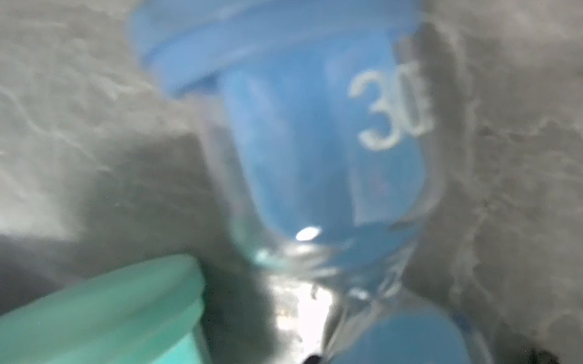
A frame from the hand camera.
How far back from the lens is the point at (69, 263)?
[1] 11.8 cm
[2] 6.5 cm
[1]
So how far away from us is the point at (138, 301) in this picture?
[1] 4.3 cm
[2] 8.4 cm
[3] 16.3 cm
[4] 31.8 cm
[2]
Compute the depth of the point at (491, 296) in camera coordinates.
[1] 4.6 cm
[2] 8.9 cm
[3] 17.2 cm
[2]
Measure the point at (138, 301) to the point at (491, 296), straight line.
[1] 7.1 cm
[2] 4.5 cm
[1]
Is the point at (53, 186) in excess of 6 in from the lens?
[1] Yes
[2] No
[2]
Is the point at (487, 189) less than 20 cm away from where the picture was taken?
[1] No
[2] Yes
[2]
